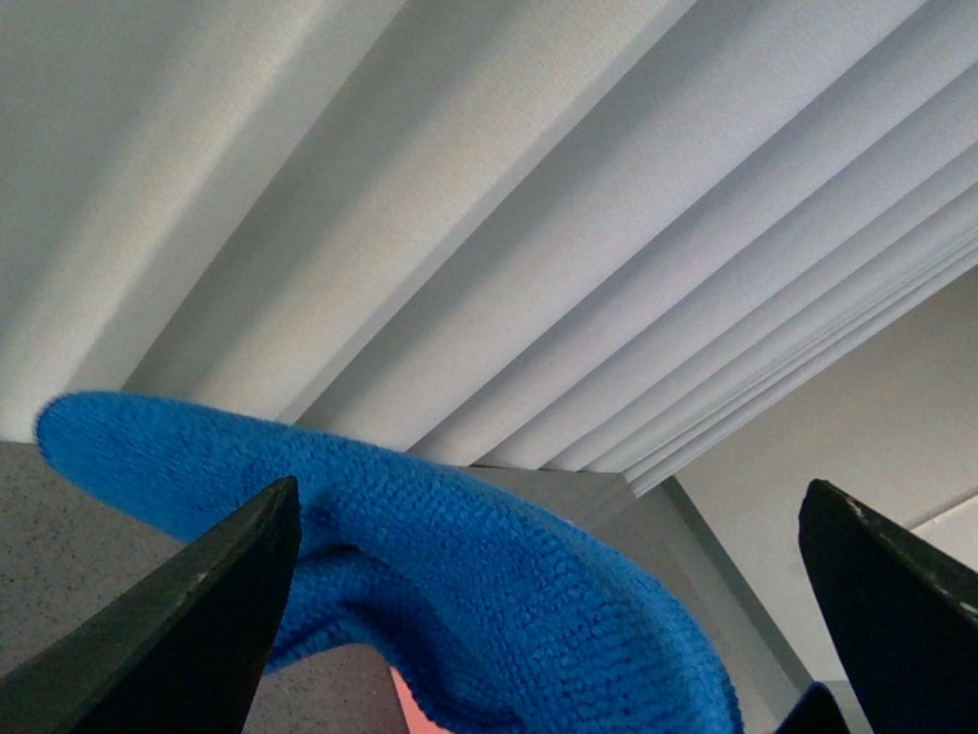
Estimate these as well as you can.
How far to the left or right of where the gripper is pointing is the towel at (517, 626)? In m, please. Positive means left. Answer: 0.005
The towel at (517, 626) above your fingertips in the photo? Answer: no
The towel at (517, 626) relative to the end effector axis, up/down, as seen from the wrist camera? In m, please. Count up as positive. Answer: -0.008
